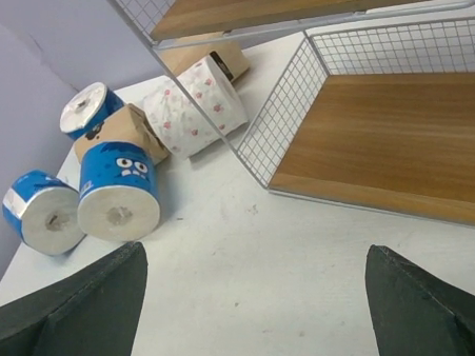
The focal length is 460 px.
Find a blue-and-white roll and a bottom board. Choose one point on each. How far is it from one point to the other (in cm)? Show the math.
Blue-and-white roll: at (95, 103), depth ≈ 77.4 cm
Bottom board: at (393, 151), depth ≈ 51.1 cm
Offset across the image ≈ 44.4 cm
Depth offset = 77.4 - 51.1 = 26.3 cm
Total distance = √(offset across the image² + depth offset²) = √(44.4² + 26.3²) = 51.6 cm
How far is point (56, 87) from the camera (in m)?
1.00
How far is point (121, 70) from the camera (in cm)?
95.3
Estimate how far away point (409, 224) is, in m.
0.46
